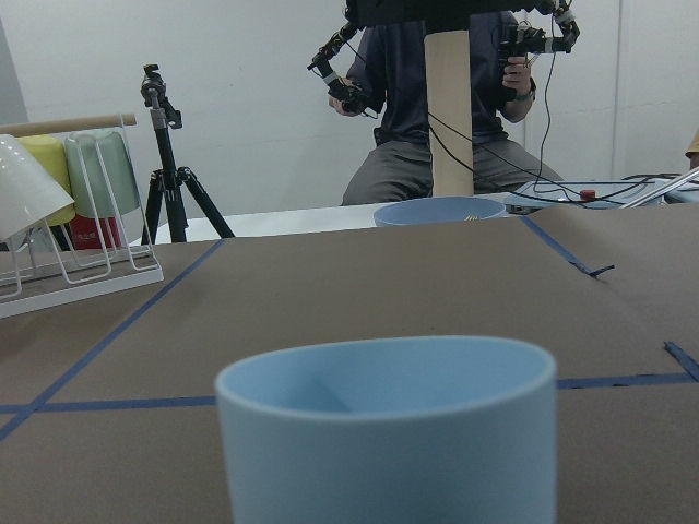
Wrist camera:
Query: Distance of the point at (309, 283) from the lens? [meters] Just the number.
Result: 0.496
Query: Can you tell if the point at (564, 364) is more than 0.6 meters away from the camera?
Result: No.
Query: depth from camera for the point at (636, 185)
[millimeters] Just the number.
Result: 1082
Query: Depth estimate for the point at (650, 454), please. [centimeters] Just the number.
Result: 23.0
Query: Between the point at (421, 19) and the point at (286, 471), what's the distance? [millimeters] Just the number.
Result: 1195
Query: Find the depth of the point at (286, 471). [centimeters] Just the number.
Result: 12.5
